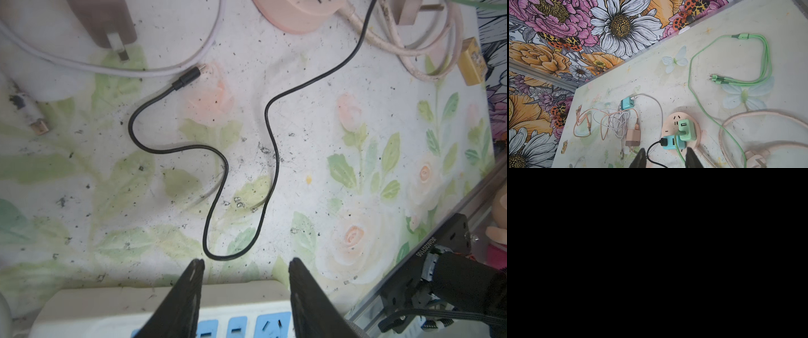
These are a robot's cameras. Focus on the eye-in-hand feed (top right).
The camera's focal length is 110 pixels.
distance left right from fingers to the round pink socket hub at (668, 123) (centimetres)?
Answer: 1.2 cm right
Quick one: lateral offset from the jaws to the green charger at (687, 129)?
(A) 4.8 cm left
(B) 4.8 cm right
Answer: B
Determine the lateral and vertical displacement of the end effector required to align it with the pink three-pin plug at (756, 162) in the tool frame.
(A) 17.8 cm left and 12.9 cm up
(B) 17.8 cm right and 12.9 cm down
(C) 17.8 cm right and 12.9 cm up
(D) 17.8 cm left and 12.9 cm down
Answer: B
